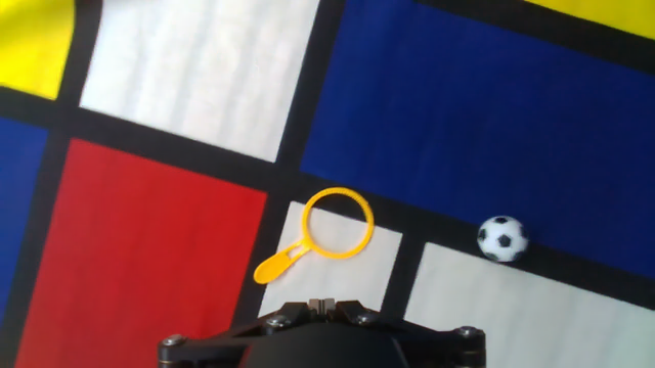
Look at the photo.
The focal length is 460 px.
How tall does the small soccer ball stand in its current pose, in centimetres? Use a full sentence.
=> As it sits, the small soccer ball is 3 cm tall.
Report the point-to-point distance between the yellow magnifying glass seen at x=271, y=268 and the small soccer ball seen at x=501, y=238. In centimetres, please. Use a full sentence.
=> The distance from the yellow magnifying glass seen at x=271, y=268 to the small soccer ball seen at x=501, y=238 is 18 cm.
